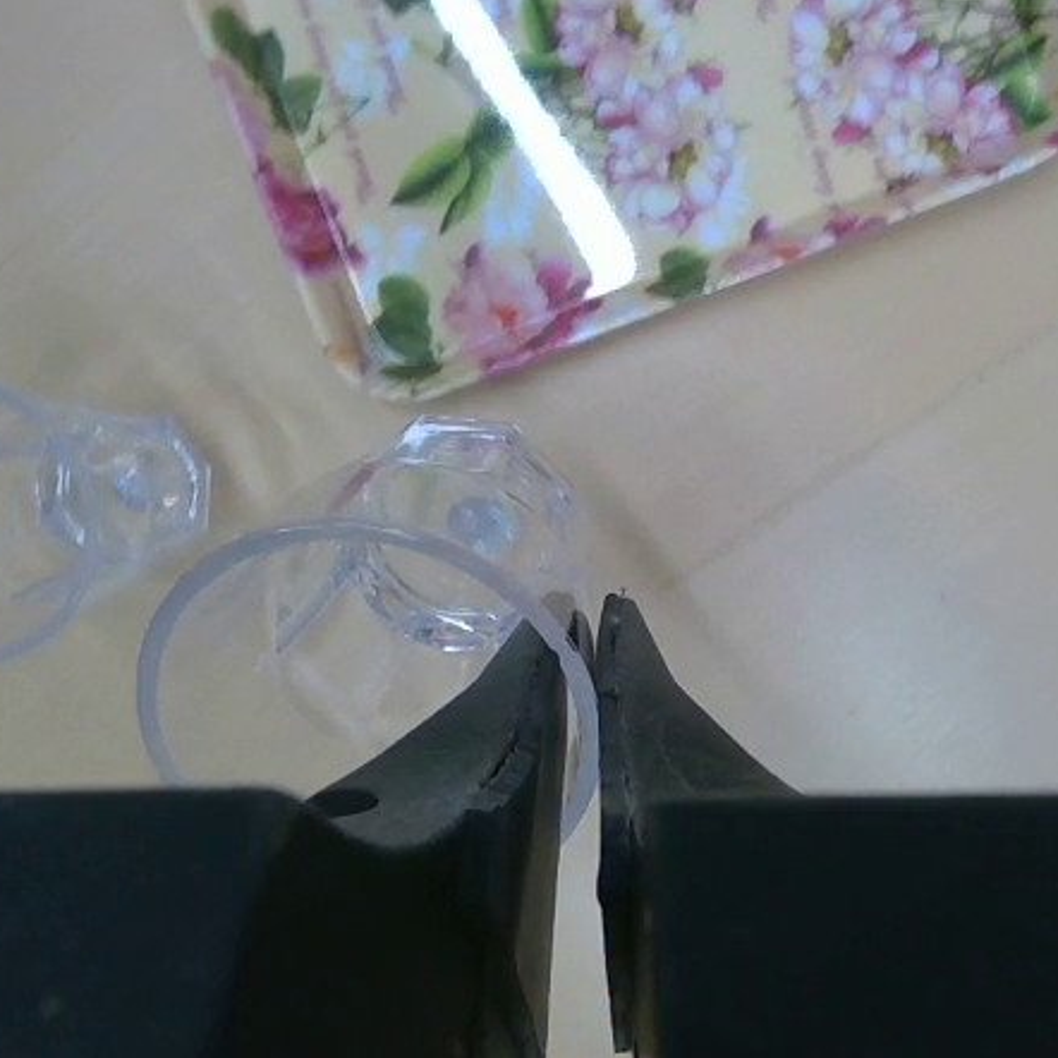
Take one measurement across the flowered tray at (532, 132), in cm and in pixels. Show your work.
Physical size ≈ 21.1 cm
Edge pixels: (250, 156), (1047, 156)
Apparent size = 1047 - 250 = 797 px
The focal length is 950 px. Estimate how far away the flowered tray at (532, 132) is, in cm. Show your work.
Distance = focal length · physical size / apparent size = 950 · 21.1 / 797 = 25.2 cm
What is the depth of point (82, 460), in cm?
27.8
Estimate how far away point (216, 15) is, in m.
0.25
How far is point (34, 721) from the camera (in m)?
0.29
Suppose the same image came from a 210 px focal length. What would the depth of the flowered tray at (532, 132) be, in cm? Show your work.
Distance = focal length · physical size / apparent size = 210 · 21.1 / 797 = 5.6 cm
